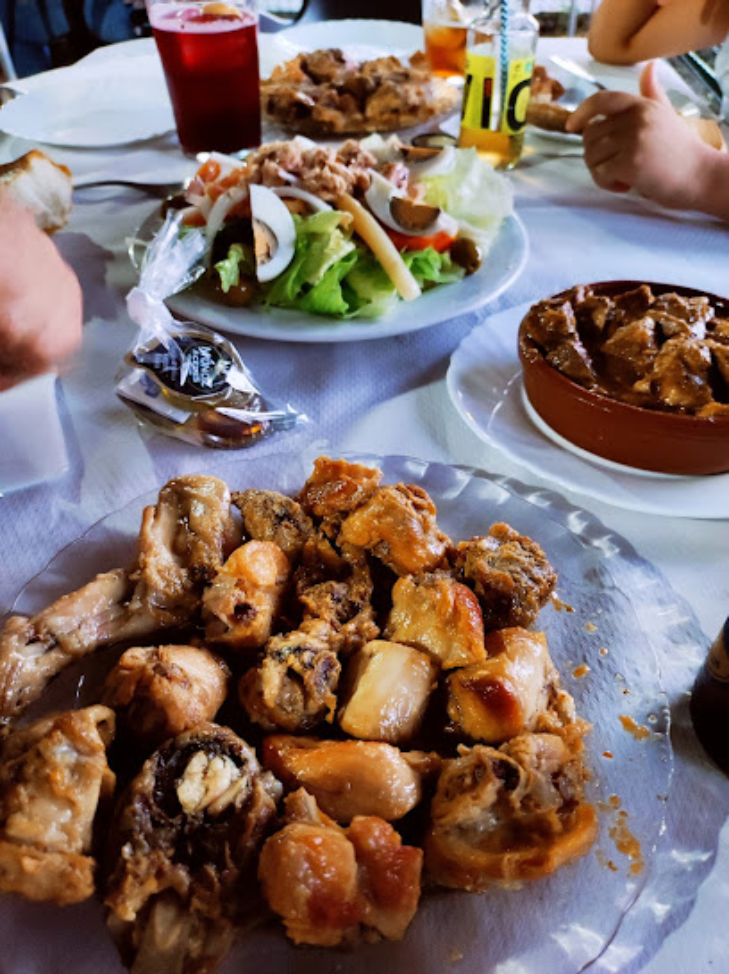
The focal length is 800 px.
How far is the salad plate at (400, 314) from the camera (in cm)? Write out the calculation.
Opposite edges: (174, 311), (525, 229)
True span across the view: about 24.9 cm
Span in pixels = sqrt((525 - 174)^2 + (311 - 229)^2) = 360 px
Distance from the camera = focal length * true span / span in pixels = 800 * 24.9 / 360 = 55.3 cm
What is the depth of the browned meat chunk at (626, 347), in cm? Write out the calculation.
Opposite edges: (631, 321), (630, 386)
True span across the view: about 3.4 cm
Span in pixels = sqrt((631 - 630)^2 + (386 - 321)^2) = 65 px
Distance from the camera = focal length * true span / span in pixels = 800 * 3.4 / 65 = 41.8 cm
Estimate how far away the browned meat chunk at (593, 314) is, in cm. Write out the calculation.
Opposite edges: (591, 286), (591, 334)
True span across the view: about 2.6 cm
Span in pixels = 334 - 286 = 48 px
Distance from the camera = focal length * true span / span in pixels = 800 * 2.6 / 48 = 43.3 cm
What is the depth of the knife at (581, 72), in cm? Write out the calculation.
Opposite edges: (553, 55), (604, 90)
True span across the view: about 7.1 cm
Span in pixels = sqrt((604 - 553)^2 + (90 - 55)^2) = 62 px
Distance from the camera = focal length * true span / span in pixels = 800 * 7.1 / 62 = 91.6 cm
